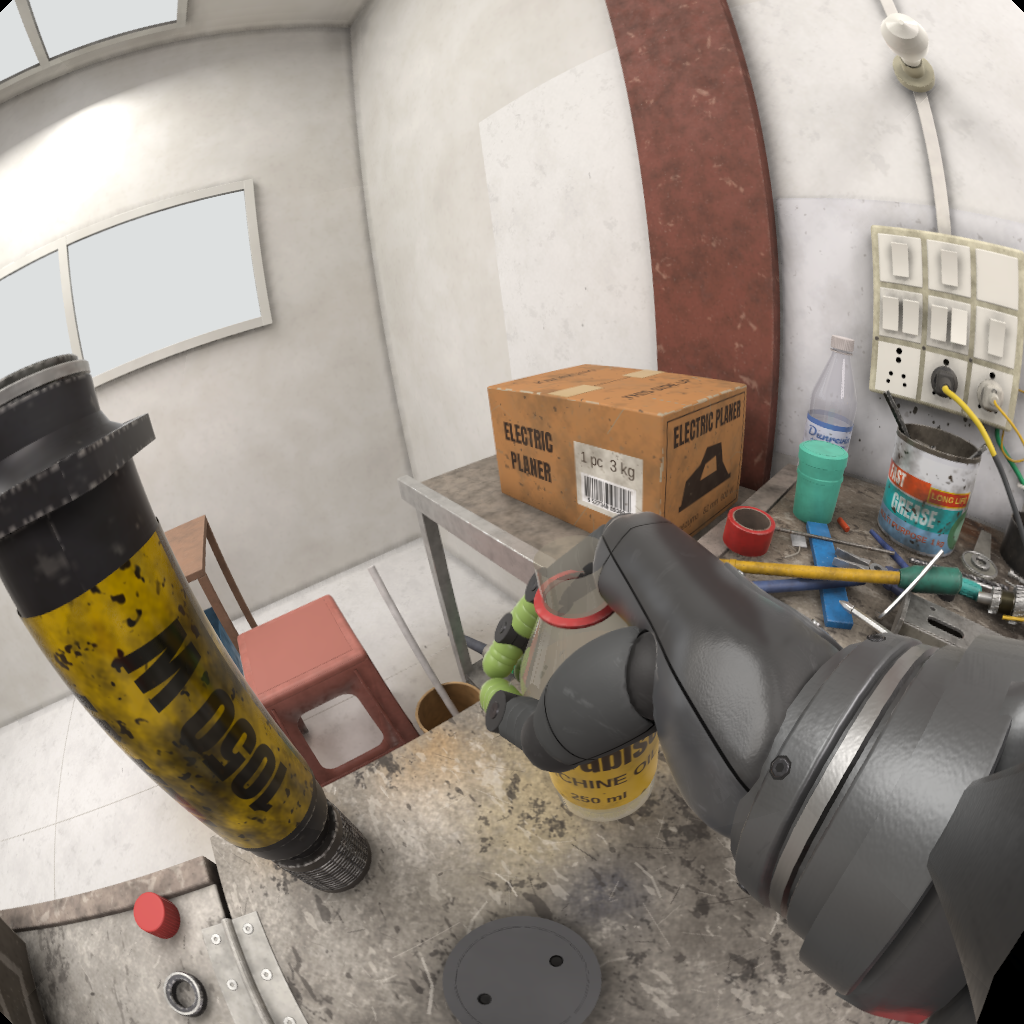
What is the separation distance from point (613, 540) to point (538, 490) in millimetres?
532

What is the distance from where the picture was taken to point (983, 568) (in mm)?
274

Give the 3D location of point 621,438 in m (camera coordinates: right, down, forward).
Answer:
(0.127, -0.085, 0.484)

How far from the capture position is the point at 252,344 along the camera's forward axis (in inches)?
55.36

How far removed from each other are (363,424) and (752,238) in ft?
5.51

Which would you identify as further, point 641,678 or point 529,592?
point 529,592

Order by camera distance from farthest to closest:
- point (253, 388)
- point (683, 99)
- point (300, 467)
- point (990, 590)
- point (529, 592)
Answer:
point (300, 467) > point (253, 388) > point (683, 99) > point (990, 590) > point (529, 592)

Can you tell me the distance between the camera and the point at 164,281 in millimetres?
1084

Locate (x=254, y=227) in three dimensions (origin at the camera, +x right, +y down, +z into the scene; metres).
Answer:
(-1.000, -1.105, 1.208)

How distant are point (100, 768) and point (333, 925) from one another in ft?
5.75

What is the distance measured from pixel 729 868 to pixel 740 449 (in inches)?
21.91

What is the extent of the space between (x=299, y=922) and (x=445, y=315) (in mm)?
1445

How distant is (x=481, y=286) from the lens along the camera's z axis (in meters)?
1.09

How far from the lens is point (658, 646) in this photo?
0.09m

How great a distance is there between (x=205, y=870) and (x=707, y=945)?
0.958ft

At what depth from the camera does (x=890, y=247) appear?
1.036ft

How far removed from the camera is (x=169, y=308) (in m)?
1.14

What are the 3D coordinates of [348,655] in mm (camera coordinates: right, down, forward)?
(-338, 296, 814)

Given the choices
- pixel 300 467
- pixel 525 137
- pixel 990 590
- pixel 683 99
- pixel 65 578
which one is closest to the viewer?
pixel 65 578

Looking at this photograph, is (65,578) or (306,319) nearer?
(65,578)

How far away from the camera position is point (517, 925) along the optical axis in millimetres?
140

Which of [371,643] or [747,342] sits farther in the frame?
[371,643]

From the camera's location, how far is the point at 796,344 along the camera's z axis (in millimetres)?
525
